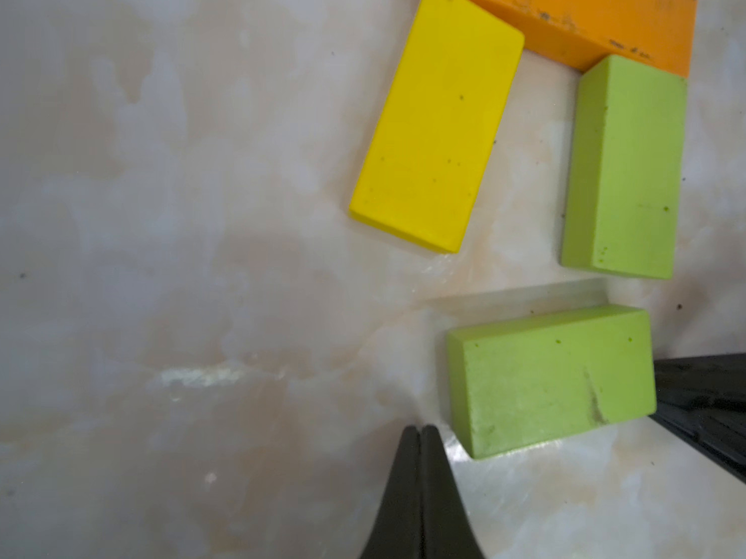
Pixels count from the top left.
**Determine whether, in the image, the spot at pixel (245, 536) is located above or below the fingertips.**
below

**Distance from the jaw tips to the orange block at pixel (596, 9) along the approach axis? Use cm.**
5.6 cm

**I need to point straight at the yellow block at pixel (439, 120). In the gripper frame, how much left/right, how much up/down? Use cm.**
right 0.4 cm, up 7.8 cm

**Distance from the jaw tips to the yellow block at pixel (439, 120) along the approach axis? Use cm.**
2.9 cm

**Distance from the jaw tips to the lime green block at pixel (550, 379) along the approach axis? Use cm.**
0.6 cm

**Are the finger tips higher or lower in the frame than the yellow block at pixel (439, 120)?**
lower

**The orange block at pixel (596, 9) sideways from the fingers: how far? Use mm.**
right 51 mm

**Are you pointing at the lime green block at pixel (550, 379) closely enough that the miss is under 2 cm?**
no

